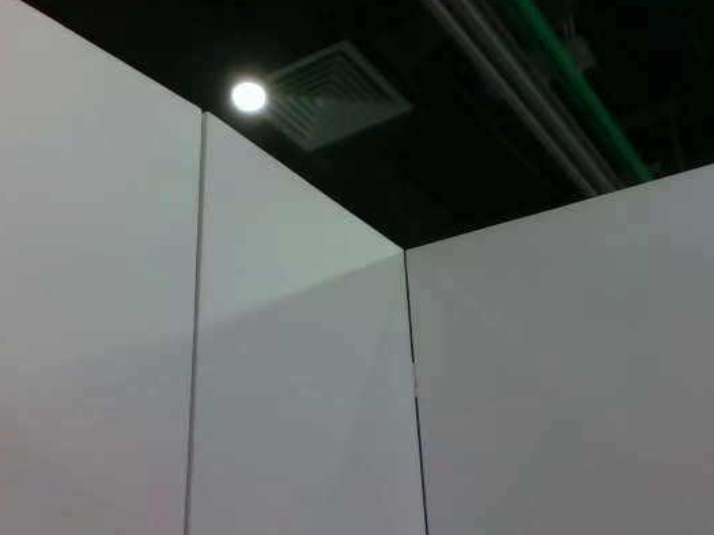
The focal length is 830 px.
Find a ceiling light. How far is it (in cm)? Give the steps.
Pixel: (246, 94)
Endpoints: (230, 97), (265, 97)
Size in the image = 265 - 230 = 35 px
Physical size ≈ 15.3 cm
Depth = focal length · physical size / size in the image = 830 · 15.3 / 35 = 362.8 cm
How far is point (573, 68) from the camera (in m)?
3.372
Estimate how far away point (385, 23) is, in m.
3.212
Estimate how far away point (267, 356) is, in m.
0.807
